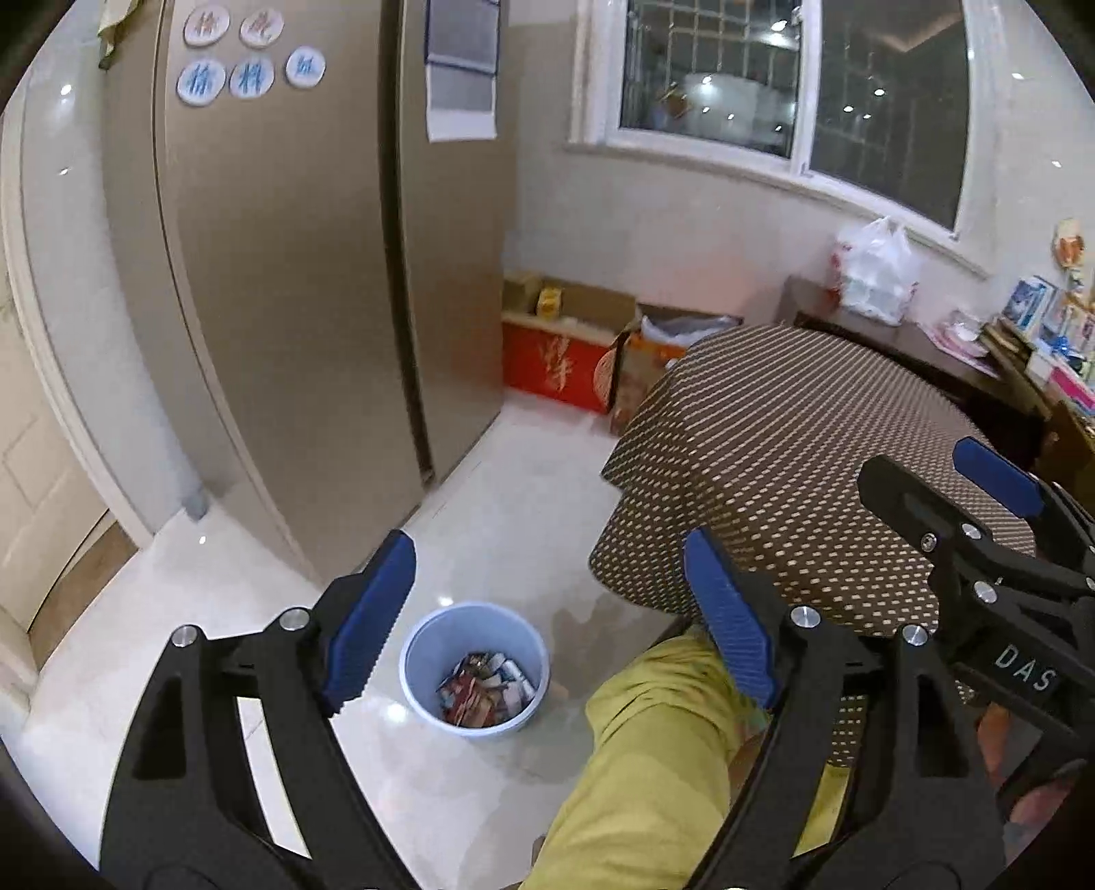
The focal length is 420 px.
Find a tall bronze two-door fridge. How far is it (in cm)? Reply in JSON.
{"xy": [295, 309], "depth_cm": 59.5}
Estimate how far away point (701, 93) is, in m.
1.086
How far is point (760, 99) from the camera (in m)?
1.000
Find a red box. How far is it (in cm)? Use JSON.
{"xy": [555, 361], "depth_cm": 149.3}
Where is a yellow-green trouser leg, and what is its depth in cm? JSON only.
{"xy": [651, 766], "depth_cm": 29.0}
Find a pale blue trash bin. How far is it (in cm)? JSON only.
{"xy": [474, 667], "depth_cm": 73.1}
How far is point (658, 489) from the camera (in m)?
0.385
